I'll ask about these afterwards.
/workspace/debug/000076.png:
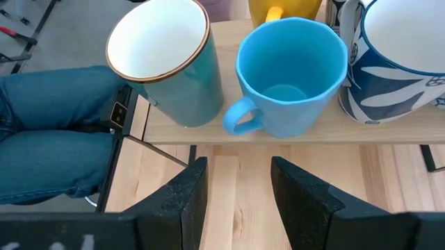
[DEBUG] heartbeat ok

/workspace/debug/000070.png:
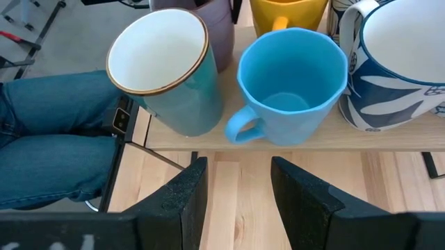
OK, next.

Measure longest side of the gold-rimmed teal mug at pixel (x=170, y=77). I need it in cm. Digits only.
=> 12.8
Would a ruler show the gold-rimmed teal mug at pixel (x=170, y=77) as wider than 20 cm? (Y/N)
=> N.
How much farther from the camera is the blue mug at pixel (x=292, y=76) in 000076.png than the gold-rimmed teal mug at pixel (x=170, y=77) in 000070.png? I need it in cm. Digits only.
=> 7.8
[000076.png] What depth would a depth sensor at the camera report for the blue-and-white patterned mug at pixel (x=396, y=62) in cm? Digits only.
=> 15.4
